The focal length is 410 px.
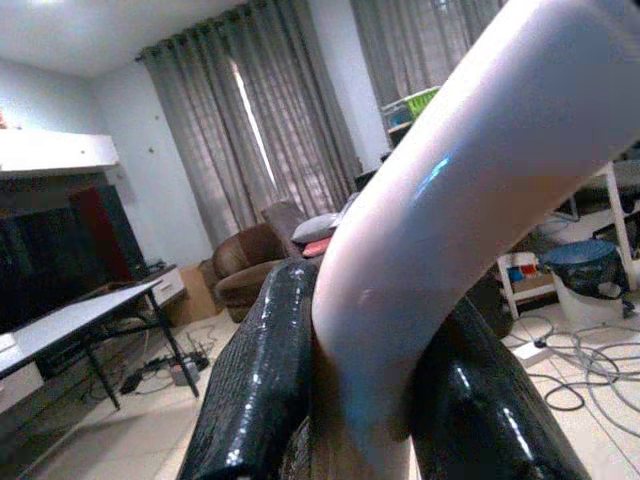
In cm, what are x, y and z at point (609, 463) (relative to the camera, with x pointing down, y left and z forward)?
(54.5, -69.4, 97.0)

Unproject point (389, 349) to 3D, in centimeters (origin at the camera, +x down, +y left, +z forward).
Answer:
(1.7, -1.1, 6.2)

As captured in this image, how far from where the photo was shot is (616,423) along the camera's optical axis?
106.1 cm

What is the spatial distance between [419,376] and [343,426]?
16 millimetres

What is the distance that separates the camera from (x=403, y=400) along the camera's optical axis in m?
0.07

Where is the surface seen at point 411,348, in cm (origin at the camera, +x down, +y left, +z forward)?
(1.7, -1.4, 6.2)

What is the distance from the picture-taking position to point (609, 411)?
110.3cm

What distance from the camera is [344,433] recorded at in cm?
6.9

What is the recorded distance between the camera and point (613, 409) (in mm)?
1102

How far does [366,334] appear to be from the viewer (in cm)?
6.1

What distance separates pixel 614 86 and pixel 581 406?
1.38 meters

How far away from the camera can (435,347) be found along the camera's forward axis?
6.6 centimetres

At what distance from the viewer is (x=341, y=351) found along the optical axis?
0.07 meters

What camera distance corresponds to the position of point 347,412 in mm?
67
